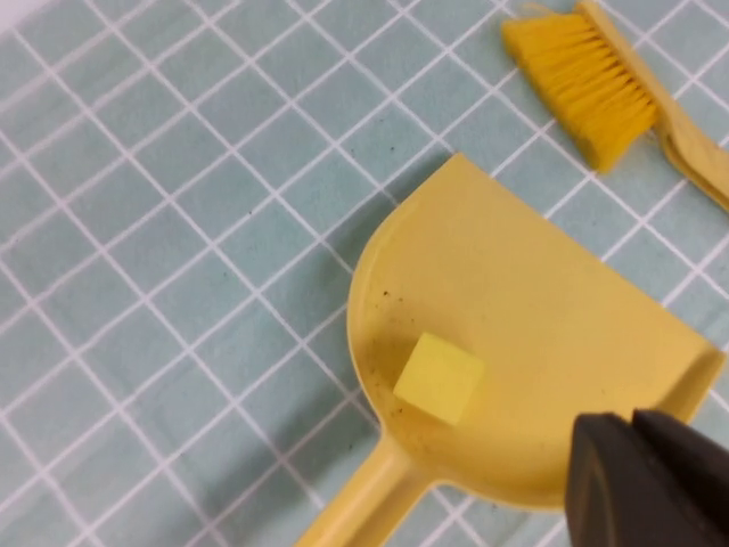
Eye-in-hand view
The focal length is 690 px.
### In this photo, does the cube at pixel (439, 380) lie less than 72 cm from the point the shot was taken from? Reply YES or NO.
YES

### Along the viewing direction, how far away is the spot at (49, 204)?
43 cm

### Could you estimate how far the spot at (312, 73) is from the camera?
45 cm

